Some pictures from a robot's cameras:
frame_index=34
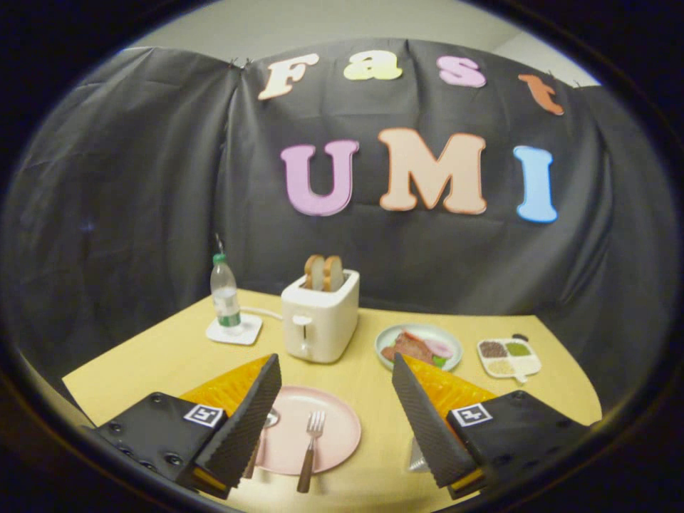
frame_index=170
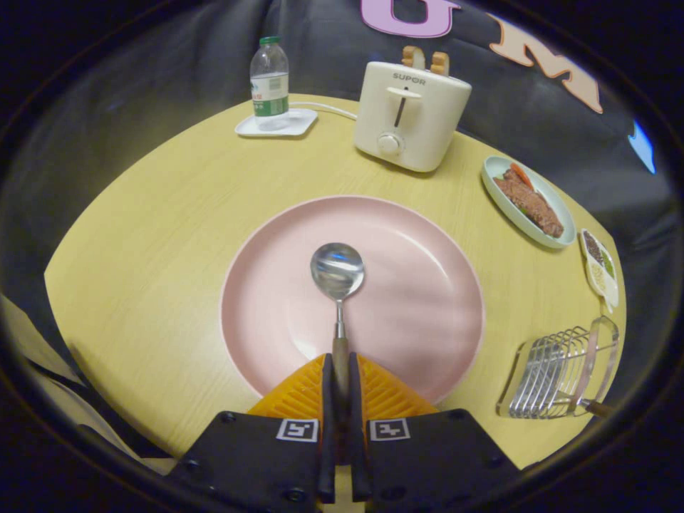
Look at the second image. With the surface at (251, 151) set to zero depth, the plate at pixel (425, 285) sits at -11.3 cm.
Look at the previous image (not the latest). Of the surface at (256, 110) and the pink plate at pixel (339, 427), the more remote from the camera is the surface at (256, 110).
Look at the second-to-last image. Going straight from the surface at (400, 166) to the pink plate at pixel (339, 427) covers 79.8 cm.
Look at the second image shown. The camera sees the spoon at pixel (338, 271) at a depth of 18.9 cm.
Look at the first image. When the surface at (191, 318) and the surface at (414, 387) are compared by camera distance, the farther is the surface at (191, 318).
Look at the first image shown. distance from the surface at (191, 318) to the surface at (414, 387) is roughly 69.8 cm
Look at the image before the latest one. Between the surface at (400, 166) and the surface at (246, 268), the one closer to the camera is the surface at (400, 166).
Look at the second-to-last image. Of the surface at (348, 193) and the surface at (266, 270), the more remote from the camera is the surface at (266, 270).
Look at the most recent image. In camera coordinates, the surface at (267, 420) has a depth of 6.0 cm.
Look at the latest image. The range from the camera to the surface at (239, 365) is 13.3 cm.
